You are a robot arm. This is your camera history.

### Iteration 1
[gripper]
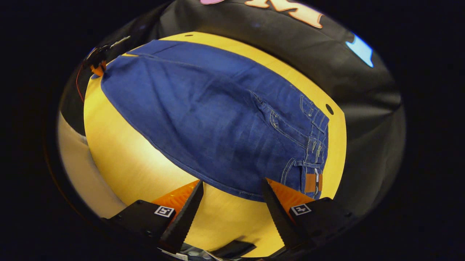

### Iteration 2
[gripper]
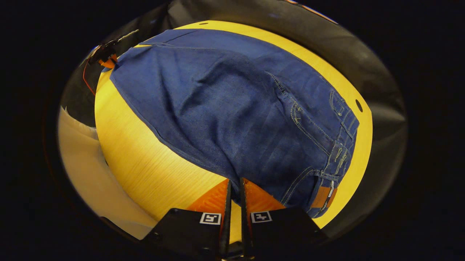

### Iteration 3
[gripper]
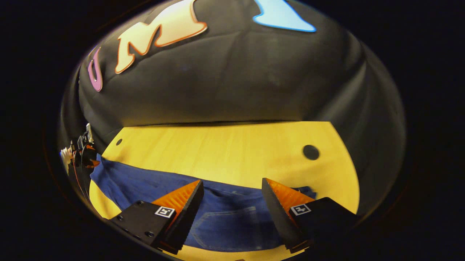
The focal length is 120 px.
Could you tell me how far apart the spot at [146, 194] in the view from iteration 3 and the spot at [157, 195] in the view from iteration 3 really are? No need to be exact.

approx. 4 centimeters

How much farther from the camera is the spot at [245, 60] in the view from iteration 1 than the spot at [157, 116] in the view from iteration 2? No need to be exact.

13 centimeters

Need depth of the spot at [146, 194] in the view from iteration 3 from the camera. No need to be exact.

approx. 18 centimeters

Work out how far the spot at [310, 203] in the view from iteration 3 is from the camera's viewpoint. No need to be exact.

approx. 6 centimeters

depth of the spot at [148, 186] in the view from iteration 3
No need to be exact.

approx. 21 centimeters

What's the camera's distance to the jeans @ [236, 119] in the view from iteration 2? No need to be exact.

approx. 16 centimeters

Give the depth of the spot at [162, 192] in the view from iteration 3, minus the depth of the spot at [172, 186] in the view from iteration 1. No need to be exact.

5 centimeters

